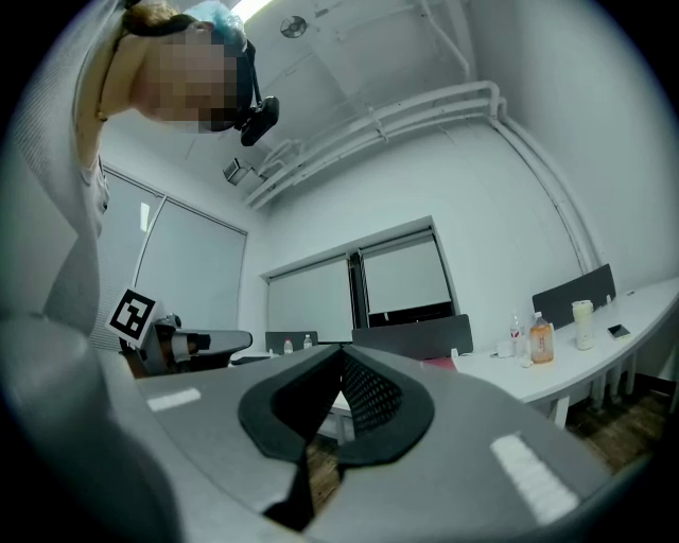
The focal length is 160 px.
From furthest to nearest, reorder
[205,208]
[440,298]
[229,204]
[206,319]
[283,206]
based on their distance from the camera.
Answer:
[283,206] > [229,204] > [205,208] > [206,319] > [440,298]

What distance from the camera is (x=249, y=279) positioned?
187.6 centimetres

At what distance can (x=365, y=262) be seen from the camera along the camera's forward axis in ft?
4.965

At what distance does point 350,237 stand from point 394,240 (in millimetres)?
396

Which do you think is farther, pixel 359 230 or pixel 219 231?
pixel 219 231

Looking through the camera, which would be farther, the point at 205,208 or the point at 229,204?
the point at 229,204

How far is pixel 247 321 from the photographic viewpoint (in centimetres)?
170.0

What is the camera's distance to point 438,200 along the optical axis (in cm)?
111.4

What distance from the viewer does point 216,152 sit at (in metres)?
1.649

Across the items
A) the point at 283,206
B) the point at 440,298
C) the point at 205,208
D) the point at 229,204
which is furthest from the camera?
the point at 283,206

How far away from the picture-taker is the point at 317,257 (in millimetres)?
1657

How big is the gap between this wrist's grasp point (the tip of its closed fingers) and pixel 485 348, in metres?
1.147

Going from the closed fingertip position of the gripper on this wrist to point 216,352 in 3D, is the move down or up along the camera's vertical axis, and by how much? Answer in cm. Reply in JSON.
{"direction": "down", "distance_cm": 4.9}

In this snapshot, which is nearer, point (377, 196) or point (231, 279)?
point (377, 196)

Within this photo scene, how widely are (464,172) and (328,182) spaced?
1458mm

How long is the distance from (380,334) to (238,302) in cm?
164.8

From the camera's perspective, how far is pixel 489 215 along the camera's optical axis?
2.928 ft

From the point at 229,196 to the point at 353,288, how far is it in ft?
6.766

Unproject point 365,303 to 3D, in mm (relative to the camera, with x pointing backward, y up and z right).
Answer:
(-1403, -318, 192)

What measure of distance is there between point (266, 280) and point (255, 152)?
228.3 cm

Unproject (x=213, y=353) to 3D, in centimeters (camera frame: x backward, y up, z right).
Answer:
(-14.7, -10.2, -15.6)

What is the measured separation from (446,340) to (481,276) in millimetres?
477

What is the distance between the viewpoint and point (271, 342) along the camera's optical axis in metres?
1.551

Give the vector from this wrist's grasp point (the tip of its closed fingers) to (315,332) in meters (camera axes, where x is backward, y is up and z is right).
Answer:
(-1.191, -0.495, -0.236)

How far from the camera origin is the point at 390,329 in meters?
1.004

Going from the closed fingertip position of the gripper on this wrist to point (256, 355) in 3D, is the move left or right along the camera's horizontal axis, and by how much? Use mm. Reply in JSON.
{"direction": "left", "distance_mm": 905}

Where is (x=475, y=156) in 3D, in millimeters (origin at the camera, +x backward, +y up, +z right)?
(-1010, 1005, 1180)
